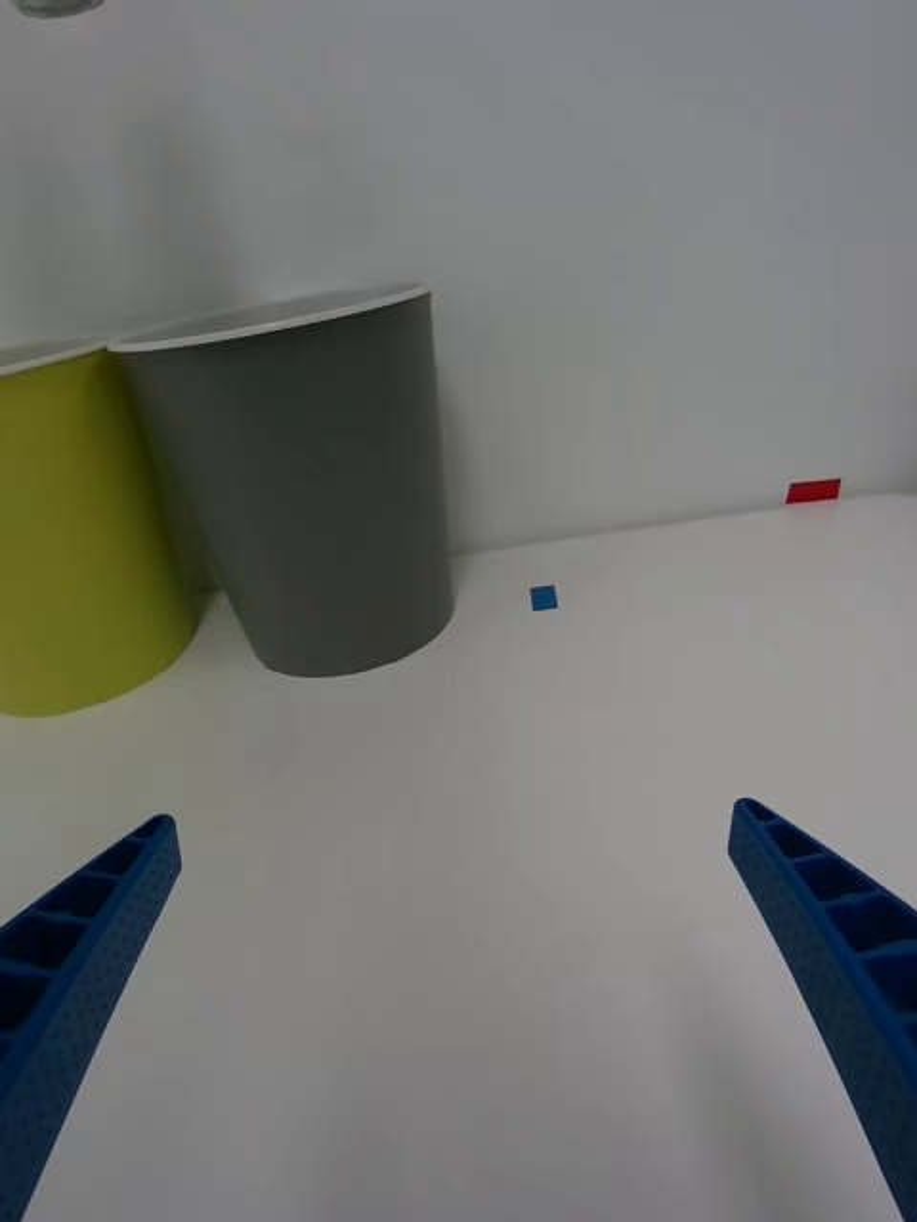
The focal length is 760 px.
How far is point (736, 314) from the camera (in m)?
0.559
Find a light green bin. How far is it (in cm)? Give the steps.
Location: (79, 535)
Opposite edges: (105, 350), (105, 701)
Span in pixels = 701 - 350 = 351 px
True span ~ 25.6 cm
Distance = focal length * true span / span in pixels = 760 * 25.6 / 351 = 55.4 cm
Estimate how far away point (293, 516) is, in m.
0.470
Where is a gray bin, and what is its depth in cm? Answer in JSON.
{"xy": [308, 497], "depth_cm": 46.3}
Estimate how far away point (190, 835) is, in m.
0.416
